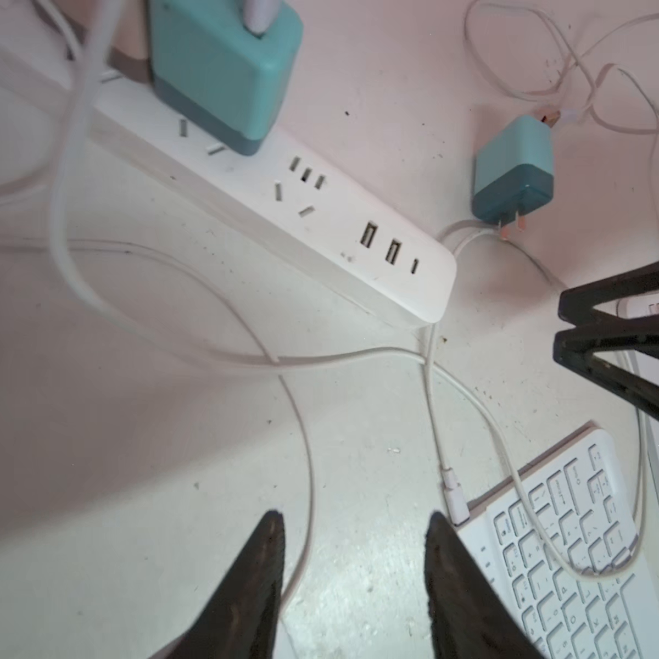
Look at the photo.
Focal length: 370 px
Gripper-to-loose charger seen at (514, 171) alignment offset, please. 9.1 cm right; 6.6 cm up
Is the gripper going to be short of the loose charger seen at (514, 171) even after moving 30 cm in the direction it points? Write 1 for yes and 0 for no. 0
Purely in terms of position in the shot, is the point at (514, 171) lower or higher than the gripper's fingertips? higher
